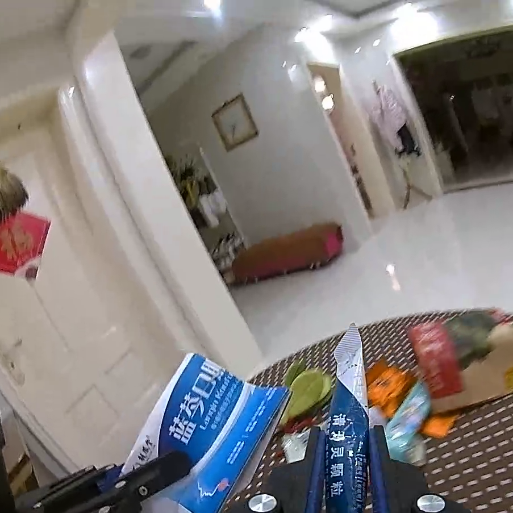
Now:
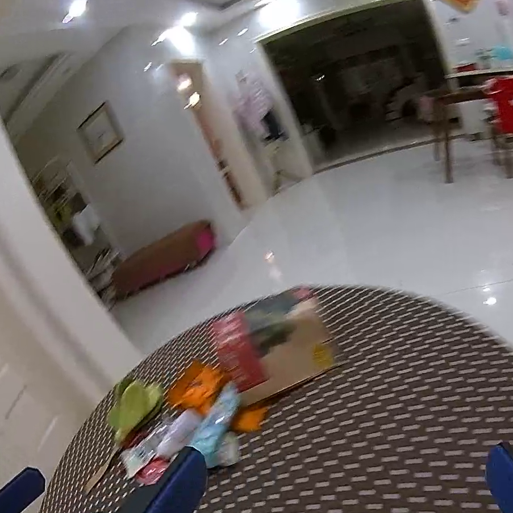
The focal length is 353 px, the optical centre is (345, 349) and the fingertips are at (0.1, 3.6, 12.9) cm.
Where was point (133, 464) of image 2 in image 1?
[293, 450]
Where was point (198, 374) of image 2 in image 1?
[381, 374]
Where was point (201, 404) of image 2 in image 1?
[386, 403]
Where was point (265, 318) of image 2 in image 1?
[469, 334]
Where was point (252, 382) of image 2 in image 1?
[447, 391]
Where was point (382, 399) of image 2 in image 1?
out of view
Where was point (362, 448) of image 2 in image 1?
out of view
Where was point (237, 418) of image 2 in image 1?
[425, 422]
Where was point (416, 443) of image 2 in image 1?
out of view
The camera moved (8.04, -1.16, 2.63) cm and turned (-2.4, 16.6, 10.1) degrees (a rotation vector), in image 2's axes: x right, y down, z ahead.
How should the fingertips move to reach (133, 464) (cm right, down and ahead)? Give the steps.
Same point in image 1: (293, 450)
Lens distortion: too large to triangulate
Estimated depth ≈ 27.8 cm
Right of the camera ≈ -20.3 cm
Down from the camera ≈ 10.9 cm
From the fingertips = (right, down, depth) - fingertips = (-20.3, 10.9, 27.8) - (0.1, 3.6, 12.9) = (-20.4, 7.3, 14.9) cm
Between the fingers? no
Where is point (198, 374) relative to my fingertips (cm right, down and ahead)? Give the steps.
Same point in image 1: (381, 374)
Lens distortion: too large to triangulate
Estimated depth ≈ 32.1 cm
Right of the camera ≈ -14.3 cm
Down from the camera ≈ 2.4 cm
From the fingertips = (right, down, depth) - fingertips = (-14.3, 2.4, 32.1) - (0.1, 3.6, 12.9) = (-14.4, -1.2, 19.2) cm
Between the fingers? no
